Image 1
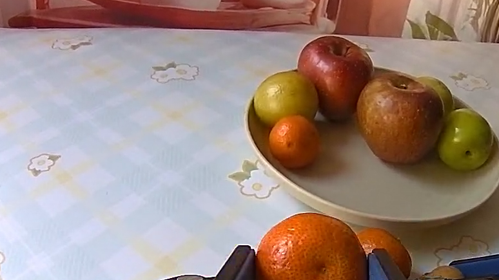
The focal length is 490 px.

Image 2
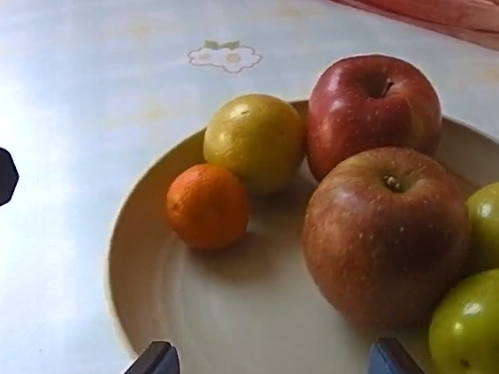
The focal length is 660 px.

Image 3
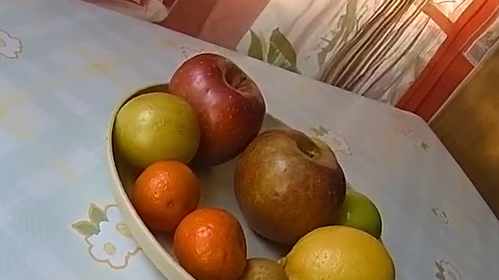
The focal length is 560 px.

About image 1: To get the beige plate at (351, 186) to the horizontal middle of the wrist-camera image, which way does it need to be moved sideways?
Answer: left
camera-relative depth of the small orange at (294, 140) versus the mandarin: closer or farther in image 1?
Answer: farther
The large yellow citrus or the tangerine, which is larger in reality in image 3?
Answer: large yellow citrus
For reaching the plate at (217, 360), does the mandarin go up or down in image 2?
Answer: down
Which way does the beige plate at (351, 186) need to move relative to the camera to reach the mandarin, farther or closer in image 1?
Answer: closer
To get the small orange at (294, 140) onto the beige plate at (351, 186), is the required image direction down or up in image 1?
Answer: down
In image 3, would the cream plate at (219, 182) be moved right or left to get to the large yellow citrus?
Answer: right
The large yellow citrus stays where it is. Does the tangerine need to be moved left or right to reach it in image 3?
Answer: right
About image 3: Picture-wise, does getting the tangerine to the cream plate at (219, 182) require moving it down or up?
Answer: up
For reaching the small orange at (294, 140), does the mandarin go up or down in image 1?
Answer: up
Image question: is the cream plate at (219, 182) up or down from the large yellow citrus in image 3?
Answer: up
